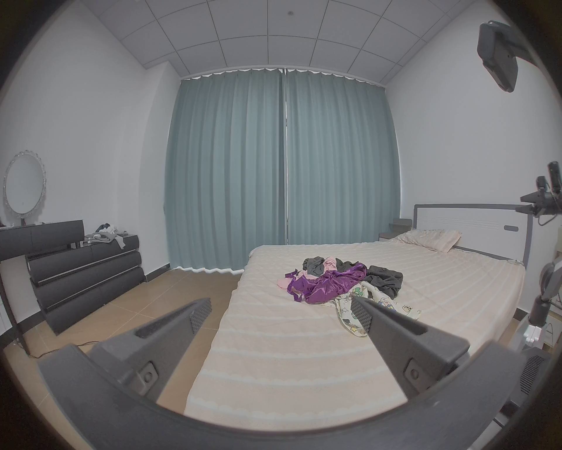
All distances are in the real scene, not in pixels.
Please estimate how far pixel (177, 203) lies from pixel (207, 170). roughly 0.6 meters
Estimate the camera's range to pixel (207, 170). roughly 1.7 meters
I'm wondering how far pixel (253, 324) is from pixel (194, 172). roughly 1.9 meters
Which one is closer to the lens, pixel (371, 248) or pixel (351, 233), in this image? pixel (371, 248)
